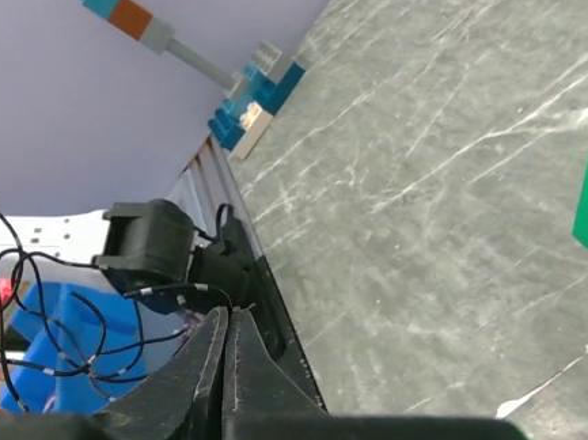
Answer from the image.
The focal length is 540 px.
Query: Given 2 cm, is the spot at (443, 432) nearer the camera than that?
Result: no
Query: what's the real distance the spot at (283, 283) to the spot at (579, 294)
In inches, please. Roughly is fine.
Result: 10 in
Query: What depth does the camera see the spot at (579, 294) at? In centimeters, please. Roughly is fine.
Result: 30 cm
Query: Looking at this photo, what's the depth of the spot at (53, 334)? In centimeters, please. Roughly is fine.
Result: 60 cm
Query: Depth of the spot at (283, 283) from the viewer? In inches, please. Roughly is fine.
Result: 20 in
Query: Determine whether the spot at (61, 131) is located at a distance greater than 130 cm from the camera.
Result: no
